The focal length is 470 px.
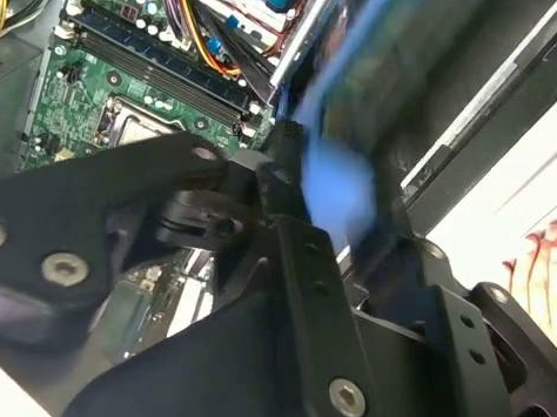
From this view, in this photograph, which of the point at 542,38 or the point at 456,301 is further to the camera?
the point at 542,38

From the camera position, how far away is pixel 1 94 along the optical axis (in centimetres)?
34.5

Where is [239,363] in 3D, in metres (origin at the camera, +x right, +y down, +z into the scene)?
(-0.006, 0.024, 0.074)

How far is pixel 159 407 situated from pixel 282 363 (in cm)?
1.9

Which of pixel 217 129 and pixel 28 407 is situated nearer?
pixel 28 407

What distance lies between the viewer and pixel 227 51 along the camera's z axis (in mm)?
297

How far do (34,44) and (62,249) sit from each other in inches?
14.51

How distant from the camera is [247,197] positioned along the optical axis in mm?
120

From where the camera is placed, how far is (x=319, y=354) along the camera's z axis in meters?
0.072

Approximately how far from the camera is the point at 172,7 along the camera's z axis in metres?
0.286

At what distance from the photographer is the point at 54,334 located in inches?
2.72

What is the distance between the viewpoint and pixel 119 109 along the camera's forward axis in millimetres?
388

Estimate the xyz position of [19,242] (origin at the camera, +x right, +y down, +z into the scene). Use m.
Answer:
(-0.039, 0.005, 0.072)

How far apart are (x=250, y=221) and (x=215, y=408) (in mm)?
50

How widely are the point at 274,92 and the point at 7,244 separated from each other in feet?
0.570

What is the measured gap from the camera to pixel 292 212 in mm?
110

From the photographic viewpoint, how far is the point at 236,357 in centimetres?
7.5

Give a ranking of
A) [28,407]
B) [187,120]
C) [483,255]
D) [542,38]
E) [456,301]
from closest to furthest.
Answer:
1. [28,407]
2. [456,301]
3. [542,38]
4. [187,120]
5. [483,255]

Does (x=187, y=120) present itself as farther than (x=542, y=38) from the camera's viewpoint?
Yes

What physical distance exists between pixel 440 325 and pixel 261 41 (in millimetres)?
250

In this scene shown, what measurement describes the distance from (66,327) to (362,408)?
4.4 centimetres

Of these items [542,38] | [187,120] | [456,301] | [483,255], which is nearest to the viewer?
[456,301]

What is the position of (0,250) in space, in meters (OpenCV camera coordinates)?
(-0.040, 0.006, 0.069)
